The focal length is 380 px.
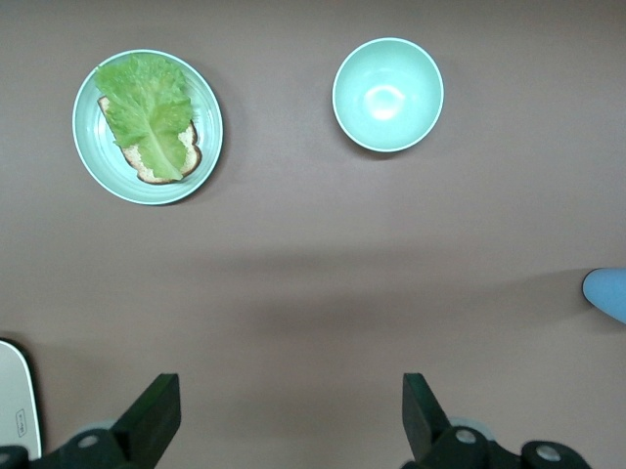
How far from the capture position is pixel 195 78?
0.497m

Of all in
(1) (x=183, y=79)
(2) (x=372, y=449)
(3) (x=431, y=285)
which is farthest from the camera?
(2) (x=372, y=449)

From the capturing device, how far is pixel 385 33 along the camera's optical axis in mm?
502

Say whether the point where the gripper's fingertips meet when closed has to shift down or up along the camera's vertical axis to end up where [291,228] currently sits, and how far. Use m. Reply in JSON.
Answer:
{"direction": "up", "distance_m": 0.077}

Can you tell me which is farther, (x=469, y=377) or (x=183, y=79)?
(x=469, y=377)

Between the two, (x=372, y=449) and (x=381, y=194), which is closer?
(x=381, y=194)

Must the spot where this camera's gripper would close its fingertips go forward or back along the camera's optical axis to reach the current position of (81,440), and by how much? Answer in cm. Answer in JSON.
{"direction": "back", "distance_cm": 6.2}

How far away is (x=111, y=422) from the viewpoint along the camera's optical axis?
58.6 centimetres

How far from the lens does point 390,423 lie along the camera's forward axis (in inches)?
22.82

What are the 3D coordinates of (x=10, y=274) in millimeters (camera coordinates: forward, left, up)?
(554, 451, -52)

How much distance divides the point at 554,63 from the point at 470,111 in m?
0.125

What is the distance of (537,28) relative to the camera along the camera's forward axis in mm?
498

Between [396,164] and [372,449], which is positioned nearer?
[396,164]

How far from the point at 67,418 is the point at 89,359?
108 mm

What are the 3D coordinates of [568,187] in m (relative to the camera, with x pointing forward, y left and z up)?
(0.526, -0.354, 0.072)

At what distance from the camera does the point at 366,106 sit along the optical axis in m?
0.508

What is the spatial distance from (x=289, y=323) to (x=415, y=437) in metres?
0.438

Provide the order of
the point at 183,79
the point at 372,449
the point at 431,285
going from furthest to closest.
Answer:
the point at 372,449
the point at 431,285
the point at 183,79

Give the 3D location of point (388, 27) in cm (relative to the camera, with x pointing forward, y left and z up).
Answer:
(50.1, -9.7, 28.1)

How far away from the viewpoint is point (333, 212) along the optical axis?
1.757 ft

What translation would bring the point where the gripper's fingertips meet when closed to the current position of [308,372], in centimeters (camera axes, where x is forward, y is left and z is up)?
(40.5, 0.1, -14.0)

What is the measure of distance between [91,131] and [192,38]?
0.187 m

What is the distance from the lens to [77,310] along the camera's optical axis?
561mm

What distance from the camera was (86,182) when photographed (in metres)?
0.534

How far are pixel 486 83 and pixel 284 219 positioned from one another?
33.2cm

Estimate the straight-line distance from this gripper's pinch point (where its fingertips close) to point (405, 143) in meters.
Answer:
0.390

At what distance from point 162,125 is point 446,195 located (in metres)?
0.394
